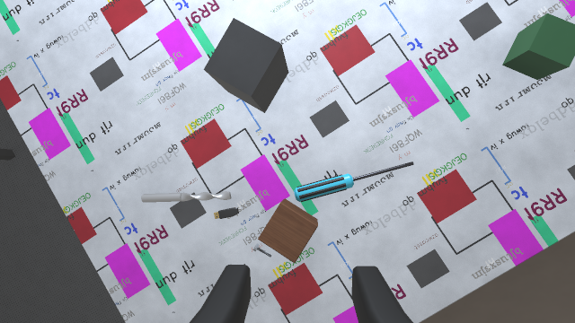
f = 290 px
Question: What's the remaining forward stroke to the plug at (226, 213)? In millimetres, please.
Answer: 243 millimetres in the pointing direction.

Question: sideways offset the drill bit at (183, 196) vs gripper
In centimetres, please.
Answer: Something like 14.9 centimetres left.

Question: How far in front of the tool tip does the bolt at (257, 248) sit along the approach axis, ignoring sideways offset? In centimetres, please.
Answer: Around 23.3 centimetres to go.

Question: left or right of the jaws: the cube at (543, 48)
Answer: Should be right.

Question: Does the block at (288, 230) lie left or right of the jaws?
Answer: Hmm, left.

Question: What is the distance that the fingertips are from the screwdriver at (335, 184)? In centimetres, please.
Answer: About 24.2 centimetres.

